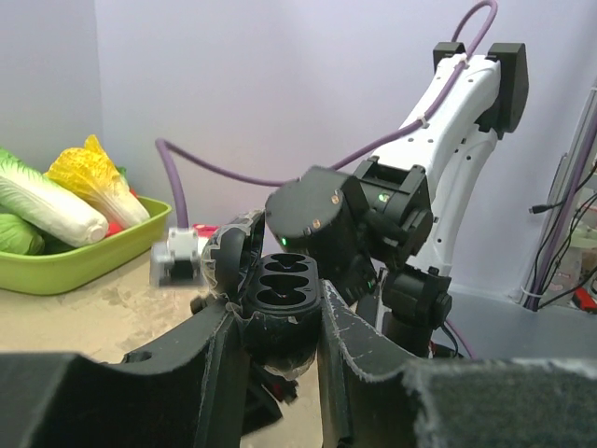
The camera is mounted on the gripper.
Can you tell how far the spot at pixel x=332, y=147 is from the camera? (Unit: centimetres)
76 centimetres
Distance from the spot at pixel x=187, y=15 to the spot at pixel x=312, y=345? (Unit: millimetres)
841 millimetres
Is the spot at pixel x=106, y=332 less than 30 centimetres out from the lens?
No
